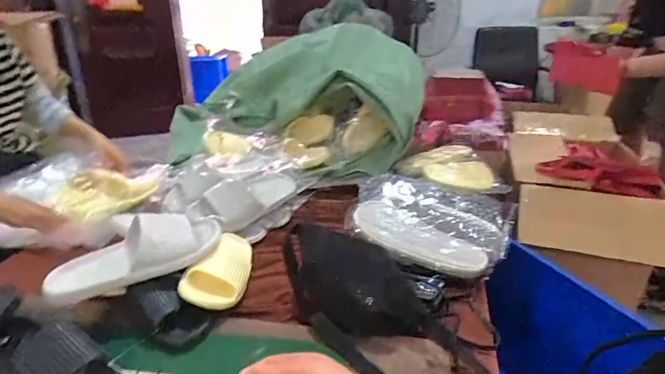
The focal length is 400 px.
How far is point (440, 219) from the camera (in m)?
0.815
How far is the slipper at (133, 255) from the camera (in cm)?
67.8
